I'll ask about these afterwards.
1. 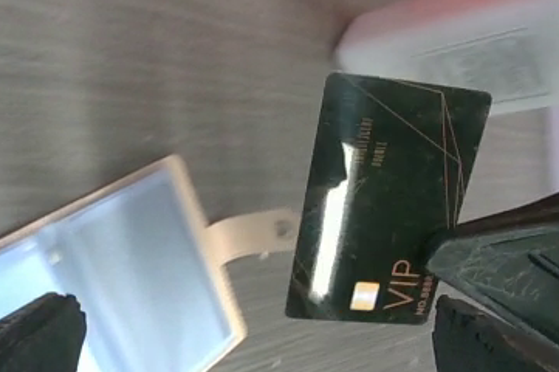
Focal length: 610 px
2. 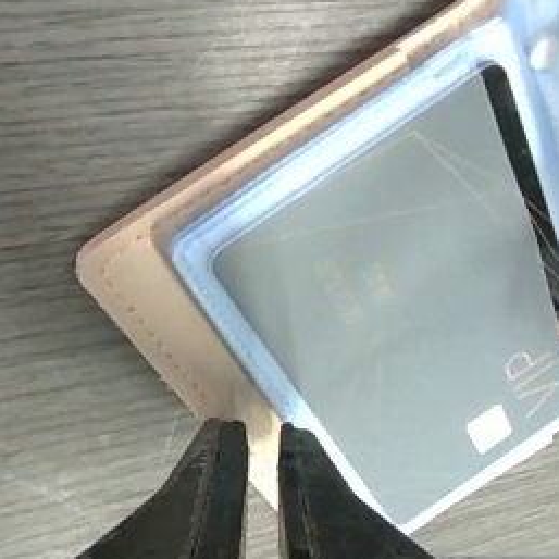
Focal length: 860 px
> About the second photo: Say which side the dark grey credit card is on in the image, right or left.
Right
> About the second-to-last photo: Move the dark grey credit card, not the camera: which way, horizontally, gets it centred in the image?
Left
